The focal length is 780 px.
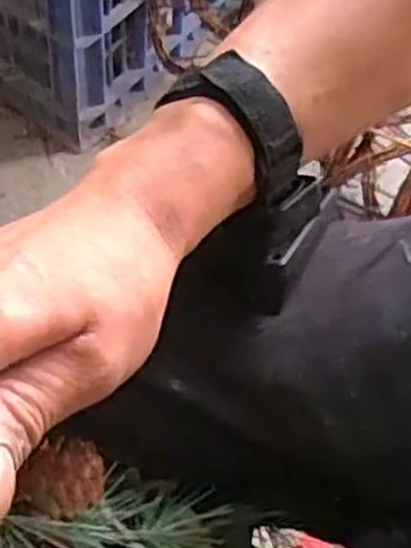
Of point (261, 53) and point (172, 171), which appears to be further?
point (261, 53)

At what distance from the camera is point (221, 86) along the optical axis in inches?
12.45

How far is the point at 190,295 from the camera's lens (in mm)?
343

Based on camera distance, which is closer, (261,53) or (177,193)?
(177,193)

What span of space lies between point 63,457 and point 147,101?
873 millimetres

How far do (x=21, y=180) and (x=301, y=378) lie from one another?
719mm

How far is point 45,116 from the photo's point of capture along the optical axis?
104.1 centimetres

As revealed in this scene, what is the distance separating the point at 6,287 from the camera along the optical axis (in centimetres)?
23.5

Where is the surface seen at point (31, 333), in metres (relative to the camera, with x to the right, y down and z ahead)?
(-0.052, 0.018, 0.233)

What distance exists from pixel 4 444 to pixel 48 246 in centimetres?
6.7

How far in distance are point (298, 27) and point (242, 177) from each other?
0.260ft

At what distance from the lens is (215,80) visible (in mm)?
317

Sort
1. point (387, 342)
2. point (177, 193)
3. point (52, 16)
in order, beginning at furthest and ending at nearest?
point (52, 16) → point (387, 342) → point (177, 193)

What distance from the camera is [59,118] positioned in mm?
1033

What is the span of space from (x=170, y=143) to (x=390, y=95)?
0.112m

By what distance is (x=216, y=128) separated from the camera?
12.16 inches

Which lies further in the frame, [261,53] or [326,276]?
[326,276]

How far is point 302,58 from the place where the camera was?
337 millimetres

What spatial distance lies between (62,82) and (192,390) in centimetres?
73.3

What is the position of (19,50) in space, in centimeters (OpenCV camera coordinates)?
(-27.3, -32.7, 109.7)

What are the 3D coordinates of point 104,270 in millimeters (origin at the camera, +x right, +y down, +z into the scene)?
(-34, -1, 262)

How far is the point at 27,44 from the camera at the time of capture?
1.091 meters

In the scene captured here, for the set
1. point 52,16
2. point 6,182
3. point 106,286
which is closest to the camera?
point 106,286
